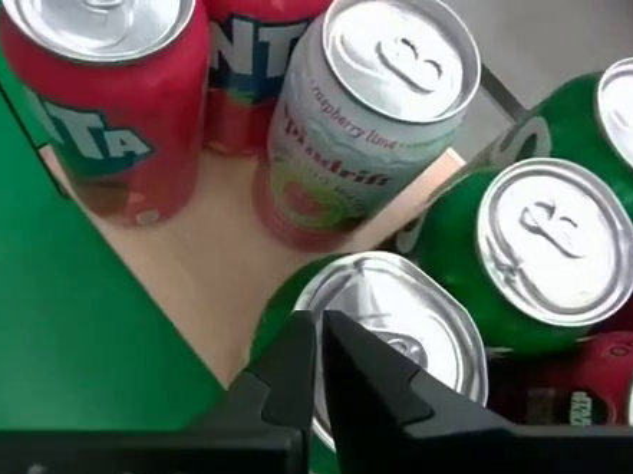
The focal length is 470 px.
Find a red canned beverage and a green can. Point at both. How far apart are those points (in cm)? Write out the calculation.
Red canned beverage: at (106, 56), depth ≈ 12.7 cm
Green can: at (528, 244), depth ≈ 13.6 cm
Gap across the image ≈ 13.1 cm
Depth gap = 13.6 − 12.7 = 0.9 cm
Distance = √(gap across the image² + depth gap²) = √(13.1² + 0.9²) = 13.1 cm
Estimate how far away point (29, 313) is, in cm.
26.0
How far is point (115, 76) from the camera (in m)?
0.132
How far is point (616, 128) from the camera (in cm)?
15.8
